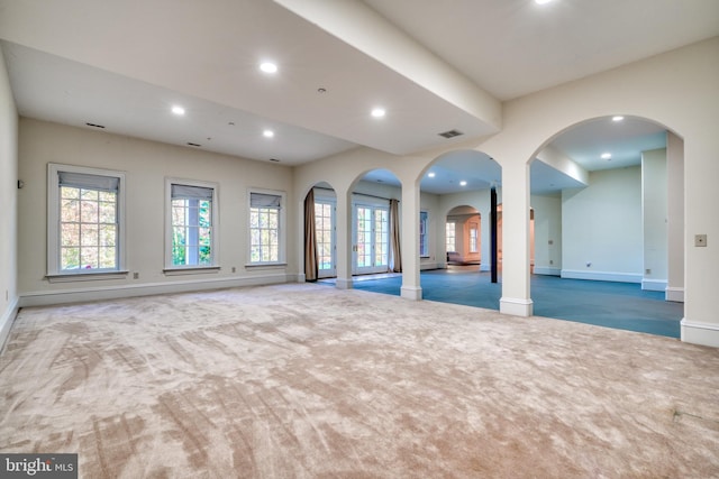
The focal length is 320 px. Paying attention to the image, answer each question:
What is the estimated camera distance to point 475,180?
10.1 metres

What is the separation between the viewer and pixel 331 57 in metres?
2.86

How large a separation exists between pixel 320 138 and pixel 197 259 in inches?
153

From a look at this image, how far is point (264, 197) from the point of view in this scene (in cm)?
827

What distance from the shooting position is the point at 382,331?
3.84 metres

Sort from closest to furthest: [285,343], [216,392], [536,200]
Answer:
[216,392] < [285,343] < [536,200]

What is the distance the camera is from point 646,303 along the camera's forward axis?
5.61m

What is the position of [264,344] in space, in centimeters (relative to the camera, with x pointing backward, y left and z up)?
(-333, 98, -109)

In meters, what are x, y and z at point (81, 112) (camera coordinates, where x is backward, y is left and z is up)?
(-4.99, 4.31, 1.97)

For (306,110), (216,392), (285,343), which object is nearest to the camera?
(216,392)

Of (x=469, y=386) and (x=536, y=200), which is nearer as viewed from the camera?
(x=469, y=386)

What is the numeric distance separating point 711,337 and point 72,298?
8869 mm

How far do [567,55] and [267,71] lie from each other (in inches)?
127

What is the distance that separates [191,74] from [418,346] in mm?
3541

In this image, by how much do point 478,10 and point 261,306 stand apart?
4798mm

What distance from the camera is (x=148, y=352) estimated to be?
310 cm

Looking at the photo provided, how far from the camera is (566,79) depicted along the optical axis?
4.03m

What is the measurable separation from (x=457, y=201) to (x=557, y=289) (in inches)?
246

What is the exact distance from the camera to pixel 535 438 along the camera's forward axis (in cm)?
173

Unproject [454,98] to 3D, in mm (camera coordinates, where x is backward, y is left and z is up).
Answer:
(-3830, -1129, 1684)

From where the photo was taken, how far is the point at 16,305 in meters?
4.87

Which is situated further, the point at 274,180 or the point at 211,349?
the point at 274,180

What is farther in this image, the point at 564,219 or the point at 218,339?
the point at 564,219
